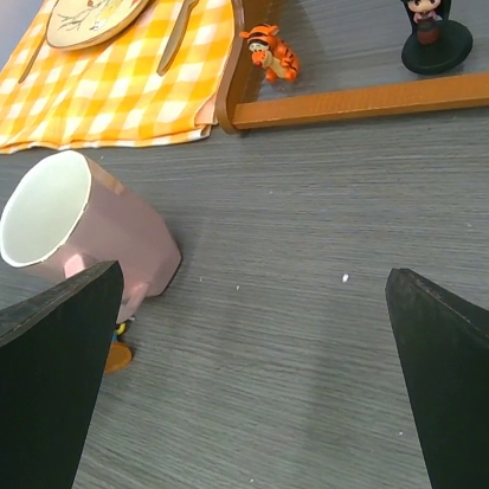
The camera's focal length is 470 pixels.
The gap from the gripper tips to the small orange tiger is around 25.1 centimetres.
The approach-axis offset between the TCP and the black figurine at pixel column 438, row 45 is 21.4 centimetres.
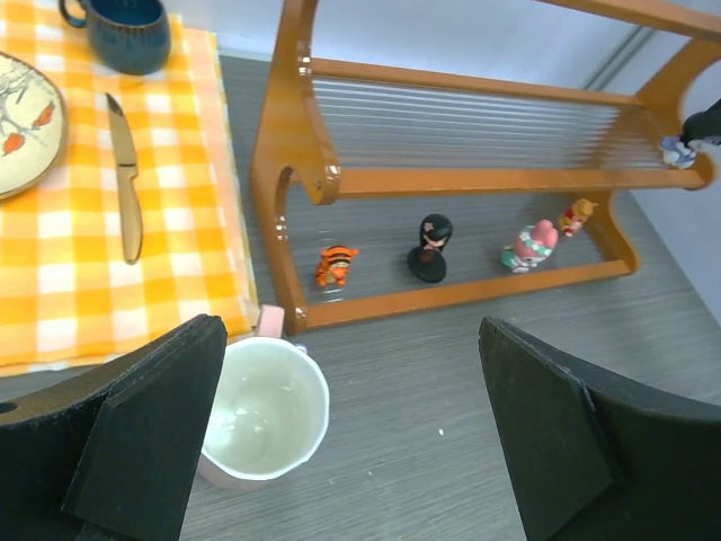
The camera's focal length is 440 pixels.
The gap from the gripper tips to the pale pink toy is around 38.4 centimetres.
